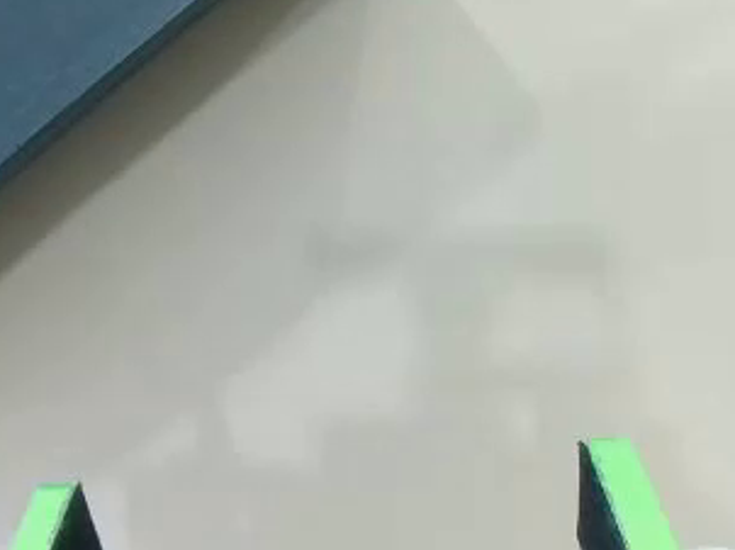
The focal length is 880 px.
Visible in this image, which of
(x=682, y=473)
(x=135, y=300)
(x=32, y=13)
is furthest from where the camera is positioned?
(x=135, y=300)

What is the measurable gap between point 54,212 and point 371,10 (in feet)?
0.37

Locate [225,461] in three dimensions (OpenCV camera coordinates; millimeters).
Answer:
(-40, 54, 248)

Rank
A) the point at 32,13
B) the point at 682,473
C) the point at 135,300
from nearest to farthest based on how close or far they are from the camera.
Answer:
the point at 32,13 < the point at 682,473 < the point at 135,300

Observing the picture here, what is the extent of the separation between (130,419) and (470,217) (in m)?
0.12

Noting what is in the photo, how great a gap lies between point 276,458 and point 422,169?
9.1cm

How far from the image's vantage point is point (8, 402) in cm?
25.6

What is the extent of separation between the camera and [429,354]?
0.797ft

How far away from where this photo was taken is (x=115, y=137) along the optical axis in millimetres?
256

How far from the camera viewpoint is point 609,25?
0.24m

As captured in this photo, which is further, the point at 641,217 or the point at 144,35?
the point at 641,217

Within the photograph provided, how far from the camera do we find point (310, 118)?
0.25m

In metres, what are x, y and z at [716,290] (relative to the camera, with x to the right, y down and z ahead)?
(0.097, 0.005, 0.234)

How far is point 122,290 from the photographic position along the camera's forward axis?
254 mm

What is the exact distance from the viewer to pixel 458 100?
0.804ft

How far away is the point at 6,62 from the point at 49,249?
7.8 cm

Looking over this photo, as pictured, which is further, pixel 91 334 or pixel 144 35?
pixel 91 334

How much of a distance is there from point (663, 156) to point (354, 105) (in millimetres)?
89

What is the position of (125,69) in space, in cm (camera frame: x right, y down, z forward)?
(-5.7, -4.8, 19.8)

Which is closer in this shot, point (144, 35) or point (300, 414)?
point (144, 35)

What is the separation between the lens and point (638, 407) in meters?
0.23

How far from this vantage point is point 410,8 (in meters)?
0.25

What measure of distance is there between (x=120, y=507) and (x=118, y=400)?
32 mm
